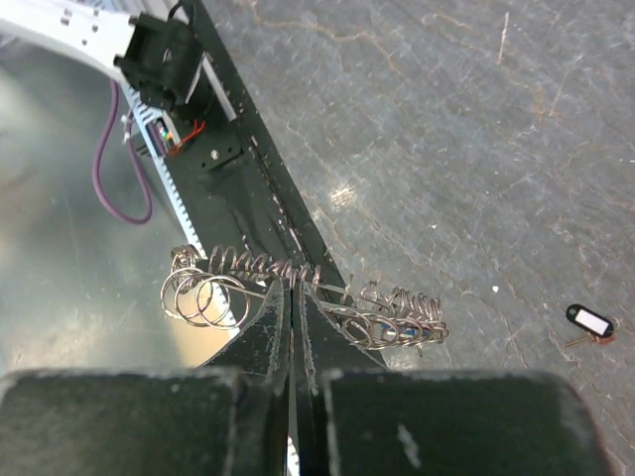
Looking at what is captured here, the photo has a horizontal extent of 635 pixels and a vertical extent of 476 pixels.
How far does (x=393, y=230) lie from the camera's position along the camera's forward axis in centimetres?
52.0

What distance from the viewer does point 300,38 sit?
1.878ft

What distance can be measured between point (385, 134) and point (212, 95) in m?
0.233

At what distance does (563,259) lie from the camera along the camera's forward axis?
0.491 metres

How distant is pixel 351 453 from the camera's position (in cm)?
3.1

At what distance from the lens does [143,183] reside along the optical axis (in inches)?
22.34

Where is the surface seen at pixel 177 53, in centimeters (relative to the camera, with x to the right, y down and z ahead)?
(-14.8, -19.5, 44.2)

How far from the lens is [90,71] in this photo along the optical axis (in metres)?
0.606

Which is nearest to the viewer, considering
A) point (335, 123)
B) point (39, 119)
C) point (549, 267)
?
point (549, 267)

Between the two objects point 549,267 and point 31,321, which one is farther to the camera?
point 31,321

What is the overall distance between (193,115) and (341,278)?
0.925 ft

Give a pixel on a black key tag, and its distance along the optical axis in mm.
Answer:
(589,321), 474 mm

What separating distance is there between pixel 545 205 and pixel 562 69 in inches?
6.61

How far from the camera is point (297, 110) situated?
55.8 cm

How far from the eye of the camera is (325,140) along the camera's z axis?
1.795ft

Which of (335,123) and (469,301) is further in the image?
(335,123)

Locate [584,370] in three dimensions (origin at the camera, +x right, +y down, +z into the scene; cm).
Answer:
(28.9, 14.4, 47.2)

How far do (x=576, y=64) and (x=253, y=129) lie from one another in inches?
15.87
